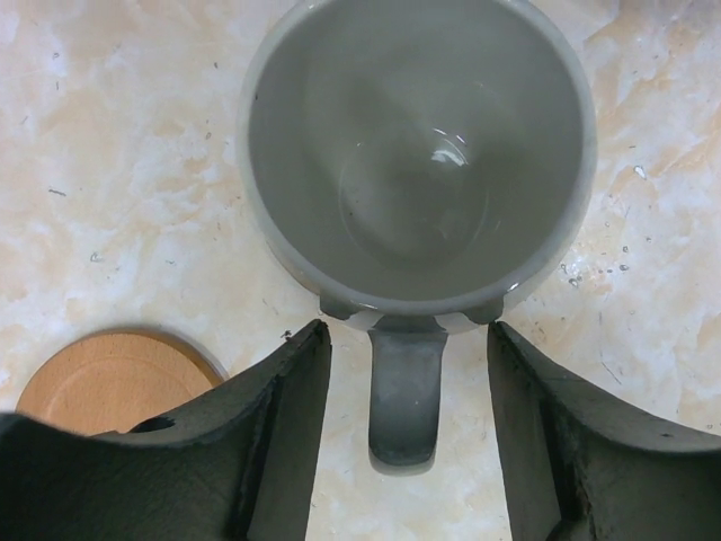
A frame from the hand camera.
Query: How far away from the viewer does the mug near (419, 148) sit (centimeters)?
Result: 17
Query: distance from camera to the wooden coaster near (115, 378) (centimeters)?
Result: 21
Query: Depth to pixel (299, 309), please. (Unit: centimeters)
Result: 20
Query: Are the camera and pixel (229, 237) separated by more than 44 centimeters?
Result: no
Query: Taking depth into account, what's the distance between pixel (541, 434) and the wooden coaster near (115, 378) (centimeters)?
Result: 18
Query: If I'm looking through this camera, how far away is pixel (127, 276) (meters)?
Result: 0.21
